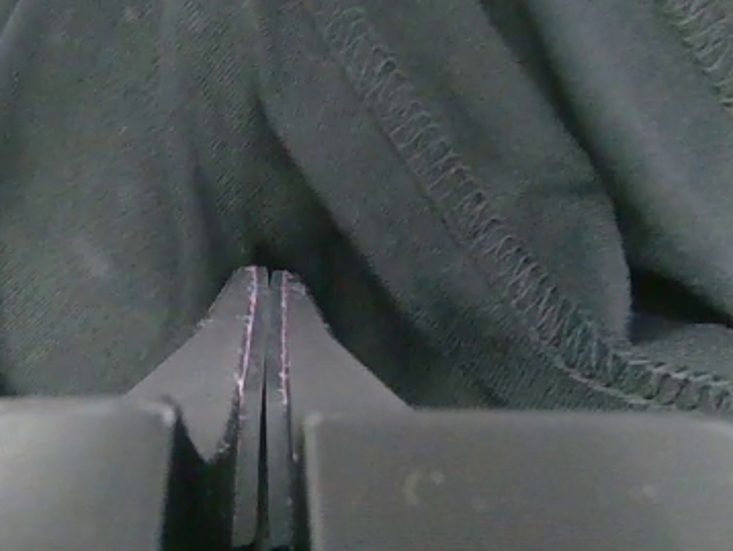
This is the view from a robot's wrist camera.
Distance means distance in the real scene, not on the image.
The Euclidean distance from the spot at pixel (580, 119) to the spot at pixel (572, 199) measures 1.3 cm.
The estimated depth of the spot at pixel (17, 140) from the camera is 14.3 cm.
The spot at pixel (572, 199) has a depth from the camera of 12.9 cm.
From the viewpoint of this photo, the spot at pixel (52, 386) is 15.4 cm away.
